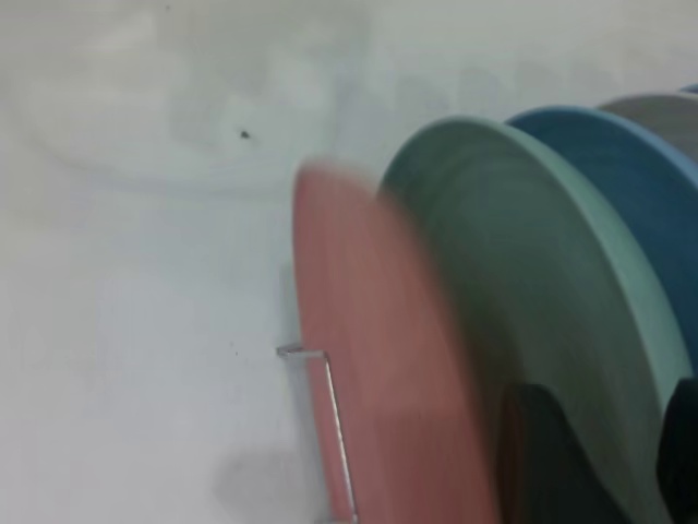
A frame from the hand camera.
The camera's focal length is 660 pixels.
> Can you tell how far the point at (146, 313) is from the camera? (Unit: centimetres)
The point at (146, 313) has a depth from the camera of 33.6 cm.
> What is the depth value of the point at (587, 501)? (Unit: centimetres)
From where the picture was taken, the point at (587, 501) is about 8.7 cm away.
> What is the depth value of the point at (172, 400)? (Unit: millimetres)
In camera coordinates, the point at (172, 400) has a depth of 328 mm.
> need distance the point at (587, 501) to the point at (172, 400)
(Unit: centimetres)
In the real scene, the point at (587, 501) and the point at (172, 400) are separated by 26.9 cm, point to point.
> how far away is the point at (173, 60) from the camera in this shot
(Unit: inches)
The range from the camera to the point at (173, 60) is 14.7 in.
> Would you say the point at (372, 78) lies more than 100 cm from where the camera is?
no
